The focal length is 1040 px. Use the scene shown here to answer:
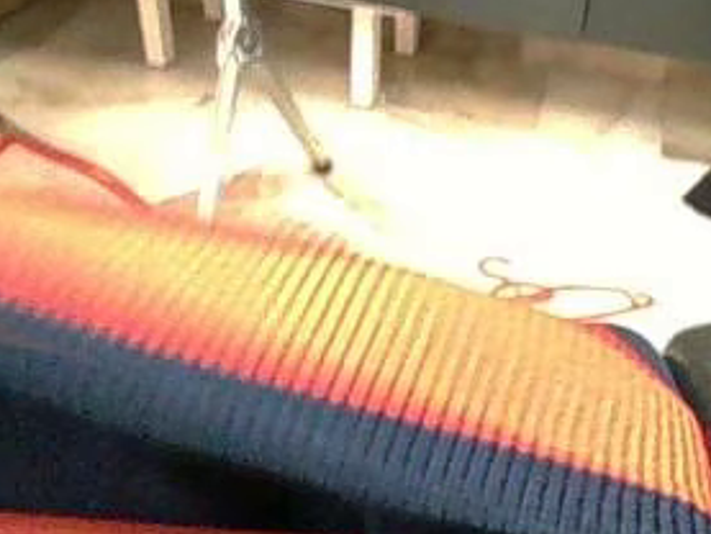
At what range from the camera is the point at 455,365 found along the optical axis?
0.068 meters

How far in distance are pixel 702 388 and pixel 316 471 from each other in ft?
0.105

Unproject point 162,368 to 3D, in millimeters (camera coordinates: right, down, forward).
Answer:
(-11, 6, 64)

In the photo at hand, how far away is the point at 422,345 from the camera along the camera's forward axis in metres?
0.069

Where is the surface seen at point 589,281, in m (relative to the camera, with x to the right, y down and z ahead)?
(0.315, 0.019, 1.388)

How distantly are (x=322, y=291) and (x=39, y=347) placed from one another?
0.061 ft

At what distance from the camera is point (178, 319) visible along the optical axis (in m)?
0.068

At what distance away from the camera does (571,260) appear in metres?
1.430

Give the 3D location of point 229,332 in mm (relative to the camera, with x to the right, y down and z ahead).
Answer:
(-8, 4, 68)

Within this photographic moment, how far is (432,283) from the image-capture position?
0.078m

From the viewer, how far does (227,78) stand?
4.265 ft

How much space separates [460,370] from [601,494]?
1.3 cm

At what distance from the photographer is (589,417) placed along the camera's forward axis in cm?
6.6

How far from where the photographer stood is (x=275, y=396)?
0.206 ft

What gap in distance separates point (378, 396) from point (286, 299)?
1.2 centimetres

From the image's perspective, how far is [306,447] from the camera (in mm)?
60
